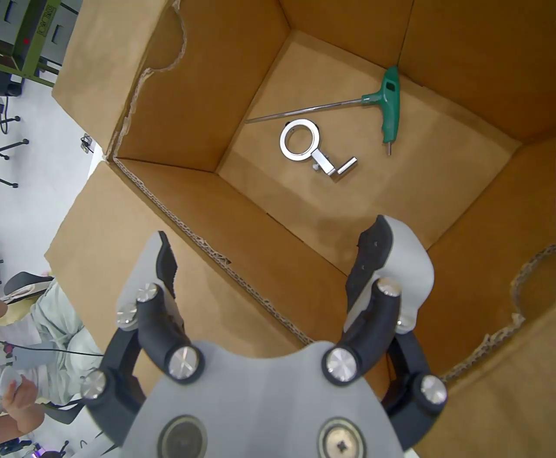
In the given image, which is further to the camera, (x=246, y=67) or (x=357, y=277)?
(x=246, y=67)

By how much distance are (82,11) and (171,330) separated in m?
0.288

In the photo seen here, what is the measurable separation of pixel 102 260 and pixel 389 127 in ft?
1.038

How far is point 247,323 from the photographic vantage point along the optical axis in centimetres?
14.0

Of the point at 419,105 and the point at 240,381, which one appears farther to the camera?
the point at 419,105

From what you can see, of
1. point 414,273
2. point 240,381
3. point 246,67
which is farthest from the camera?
point 246,67

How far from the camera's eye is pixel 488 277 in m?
0.117

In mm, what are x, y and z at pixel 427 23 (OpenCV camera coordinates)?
(120, -148, 139)

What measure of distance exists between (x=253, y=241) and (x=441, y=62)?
23.6cm

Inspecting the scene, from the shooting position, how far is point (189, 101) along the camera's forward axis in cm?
21.6

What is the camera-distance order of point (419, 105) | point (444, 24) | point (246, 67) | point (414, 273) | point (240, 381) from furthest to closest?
1. point (246, 67)
2. point (419, 105)
3. point (444, 24)
4. point (414, 273)
5. point (240, 381)

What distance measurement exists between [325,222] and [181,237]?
6.81 inches

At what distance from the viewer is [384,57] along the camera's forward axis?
8.01 inches

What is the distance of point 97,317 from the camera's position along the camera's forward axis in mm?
182

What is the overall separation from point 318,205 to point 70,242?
27.6cm

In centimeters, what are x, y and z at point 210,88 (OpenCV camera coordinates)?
(-6.8, -14.6, 22.8)

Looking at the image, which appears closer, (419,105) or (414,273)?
(414,273)

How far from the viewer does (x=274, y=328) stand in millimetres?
135

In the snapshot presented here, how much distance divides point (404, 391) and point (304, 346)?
84 millimetres

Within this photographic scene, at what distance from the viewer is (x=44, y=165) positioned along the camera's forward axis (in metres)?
1.680

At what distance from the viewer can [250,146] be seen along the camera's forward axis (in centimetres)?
29.3

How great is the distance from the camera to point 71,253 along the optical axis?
0.200 m

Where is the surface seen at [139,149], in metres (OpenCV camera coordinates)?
(-0.131, -0.068, 0.202)
